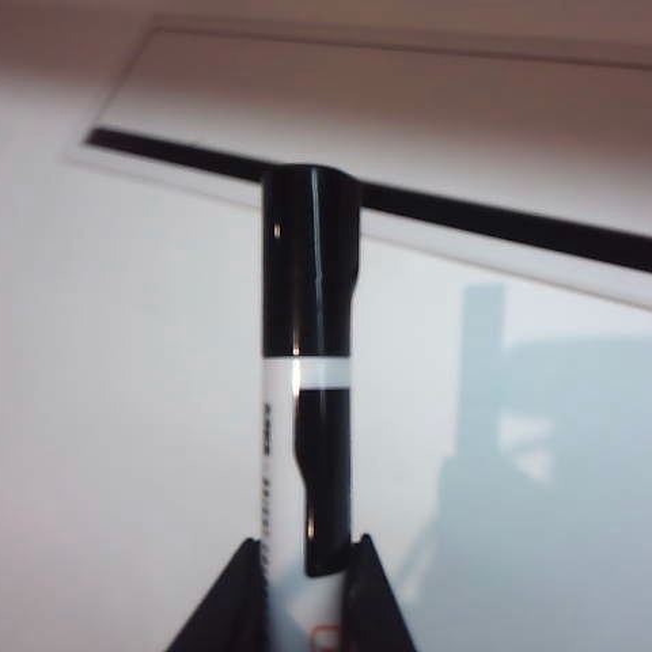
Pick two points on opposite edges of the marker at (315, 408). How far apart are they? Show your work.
Physical size ≈ 1.4 cm
Edge pixels: (264, 408), (348, 408)
Size in the image = 348 - 264 = 84 px
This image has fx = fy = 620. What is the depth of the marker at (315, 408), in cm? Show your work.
Distance from the camera = focal length × physical size / size in the image = 620 × 1.4 / 84 = 10.3 cm
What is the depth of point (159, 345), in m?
0.300
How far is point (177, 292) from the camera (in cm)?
30.9
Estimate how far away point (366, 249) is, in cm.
27.9
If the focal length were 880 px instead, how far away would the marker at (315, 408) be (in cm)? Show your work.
Distance from the camera = focal length × physical size / size in the image = 880 × 1.4 / 84 = 14.7 cm
